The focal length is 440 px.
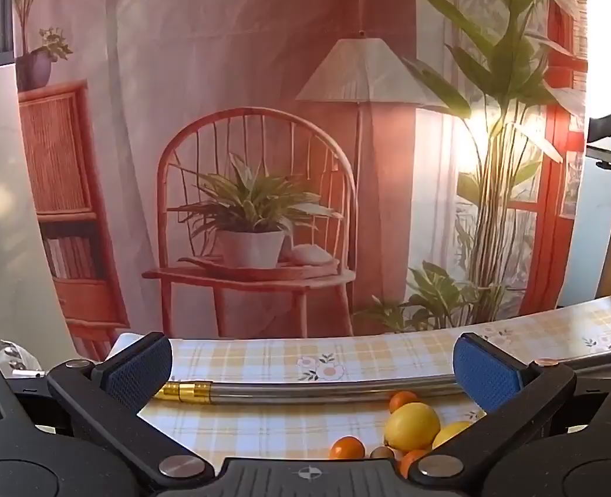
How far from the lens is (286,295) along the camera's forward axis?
0.954 m

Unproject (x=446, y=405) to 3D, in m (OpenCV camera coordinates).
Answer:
(0.176, 0.199, 0.511)

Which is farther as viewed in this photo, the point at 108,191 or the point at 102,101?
the point at 108,191

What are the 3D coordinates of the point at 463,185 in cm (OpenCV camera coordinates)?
(31.8, -12.4, 83.8)

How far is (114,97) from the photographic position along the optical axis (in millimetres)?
787

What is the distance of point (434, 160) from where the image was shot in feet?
2.701

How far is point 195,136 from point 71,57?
0.326 metres

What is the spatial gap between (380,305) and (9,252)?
102.0cm

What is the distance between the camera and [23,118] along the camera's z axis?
80.4cm

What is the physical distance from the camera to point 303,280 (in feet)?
3.084

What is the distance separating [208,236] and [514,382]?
2.790 ft

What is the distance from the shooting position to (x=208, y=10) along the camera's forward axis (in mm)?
722

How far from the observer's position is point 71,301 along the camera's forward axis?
980 millimetres

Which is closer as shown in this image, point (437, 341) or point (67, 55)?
point (437, 341)

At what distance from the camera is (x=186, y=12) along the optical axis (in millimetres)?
722

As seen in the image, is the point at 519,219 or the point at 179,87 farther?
the point at 519,219

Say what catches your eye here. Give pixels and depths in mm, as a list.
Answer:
- lemon (413, 425): 431 mm
- printed backdrop (260, 71): 766 mm

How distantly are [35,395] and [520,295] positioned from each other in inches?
39.30
